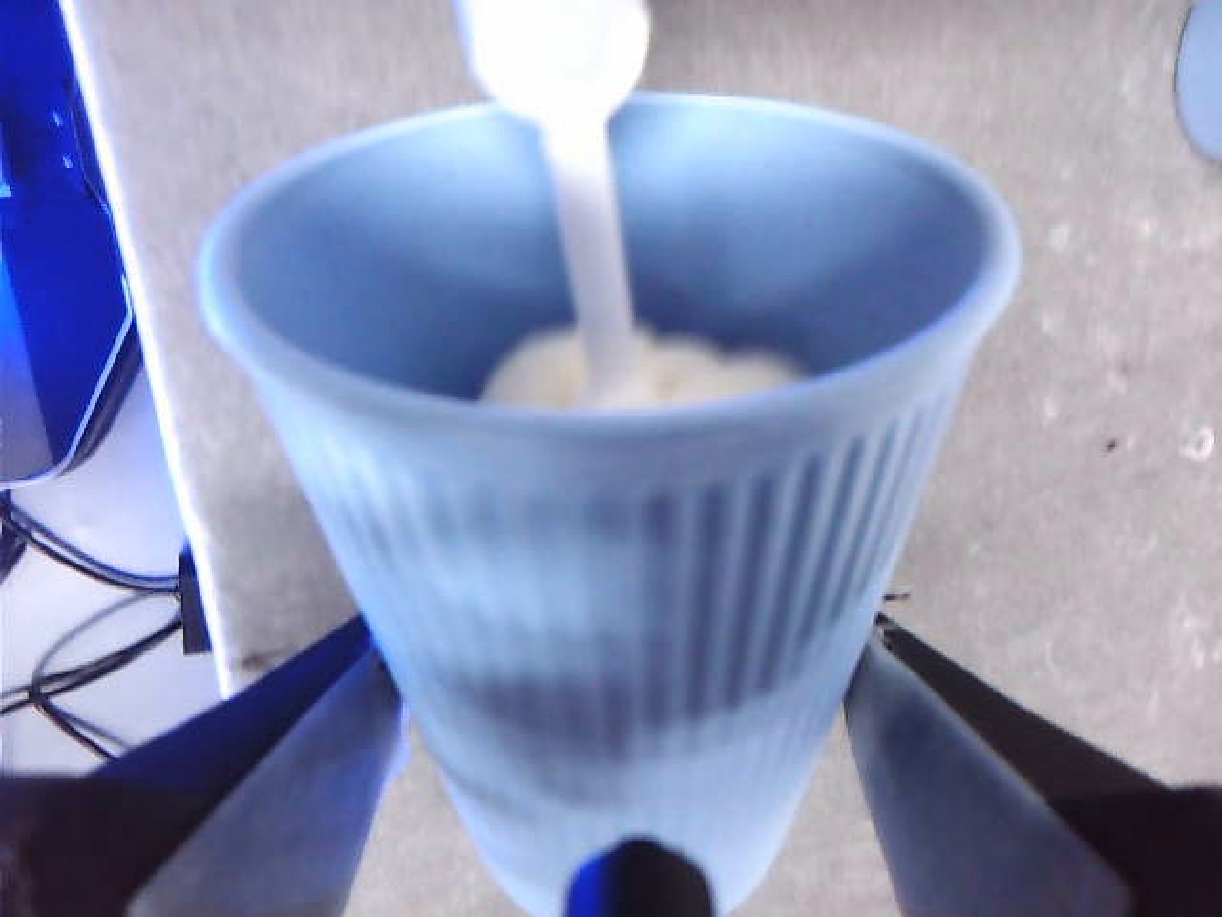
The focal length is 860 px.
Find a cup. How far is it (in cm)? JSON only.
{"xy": [611, 518], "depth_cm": 6.5}
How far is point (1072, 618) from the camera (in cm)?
28.3
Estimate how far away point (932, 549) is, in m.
0.246
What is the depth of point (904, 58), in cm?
19.0
